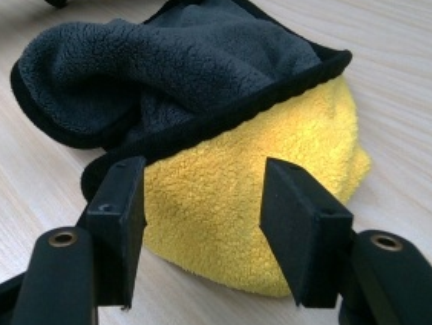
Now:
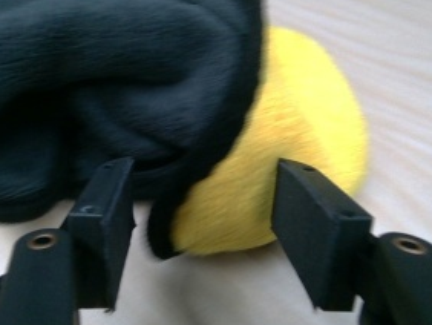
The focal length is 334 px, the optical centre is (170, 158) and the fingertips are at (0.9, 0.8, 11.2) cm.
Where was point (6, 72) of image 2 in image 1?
[90, 59]
